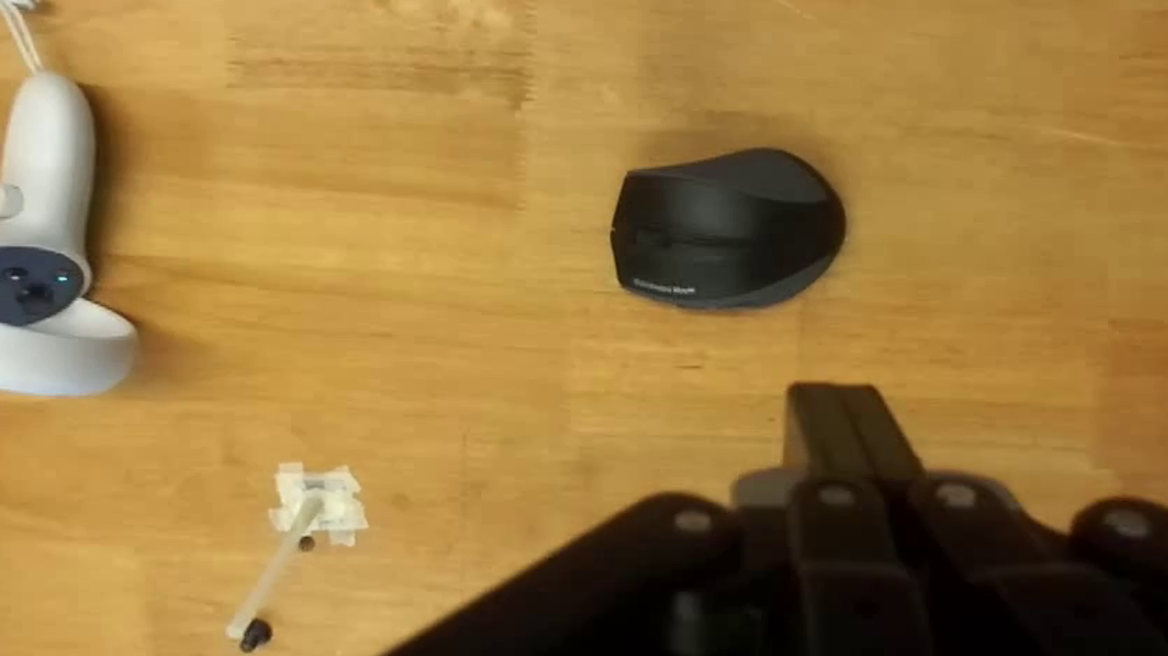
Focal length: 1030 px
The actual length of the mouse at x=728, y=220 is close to 4.1 inches.
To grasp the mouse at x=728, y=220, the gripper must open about 2.6 inches.
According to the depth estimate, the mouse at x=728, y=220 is 17.1 inches from the camera.
